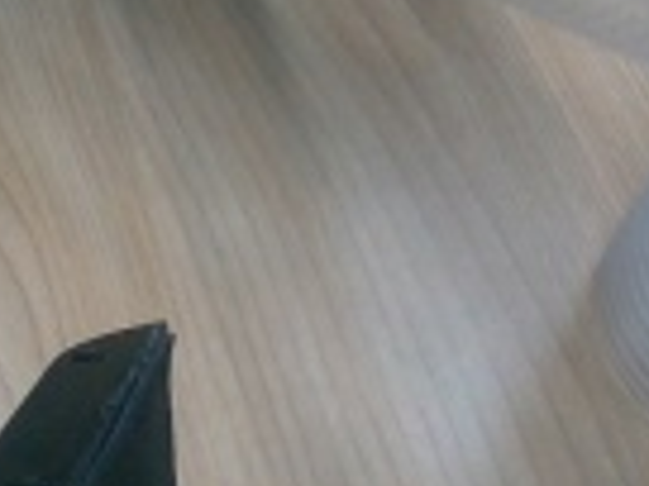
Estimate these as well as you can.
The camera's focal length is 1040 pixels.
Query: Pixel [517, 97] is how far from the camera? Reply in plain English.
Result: 28.1 cm or so.
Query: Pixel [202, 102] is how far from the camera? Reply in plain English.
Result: 27.0 cm or so.
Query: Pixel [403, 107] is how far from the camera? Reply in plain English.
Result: 27.5 cm or so.
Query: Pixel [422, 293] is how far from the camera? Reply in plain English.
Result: 24.4 cm or so.
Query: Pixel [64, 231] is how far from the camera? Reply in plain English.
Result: 24.4 cm or so.
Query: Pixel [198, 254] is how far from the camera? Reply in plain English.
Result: 24.4 cm or so.
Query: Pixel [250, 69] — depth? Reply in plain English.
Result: 27.7 cm from the camera.
